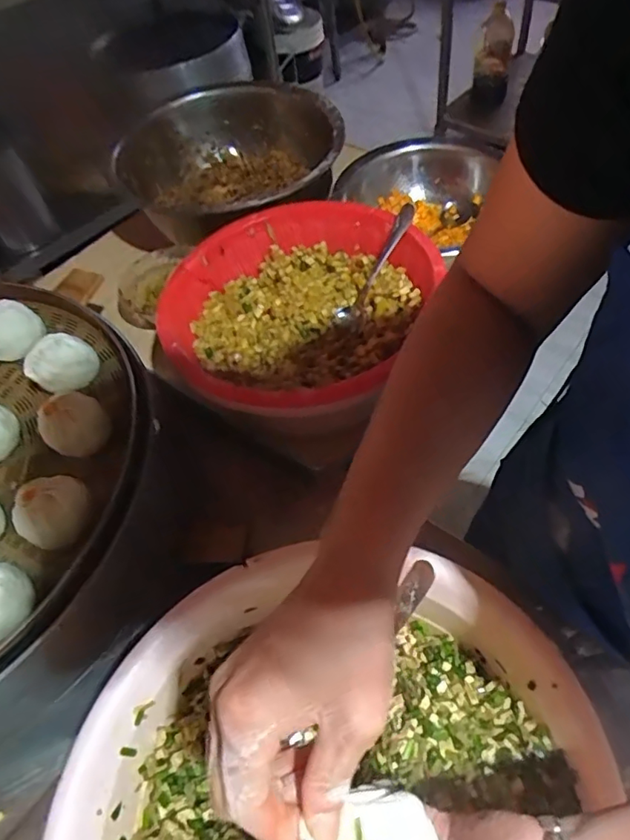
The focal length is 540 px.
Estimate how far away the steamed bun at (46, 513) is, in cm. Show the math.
Opposite edges: (11, 512), (90, 512)
True size ≈ 6.9 cm
Size in the image = 90 - 11 = 79 px
Distance from the camera = focal length * true size / size in the image = 540 * 6.9 / 79 = 47.2 cm
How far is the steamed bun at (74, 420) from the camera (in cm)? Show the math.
Opposite edges: (37, 424), (111, 424)
True size ≈ 7.1 cm
Size in the image = 111 - 37 = 74 px
Distance from the camera = focal length * true size / size in the image = 540 * 7.1 / 74 = 51.8 cm
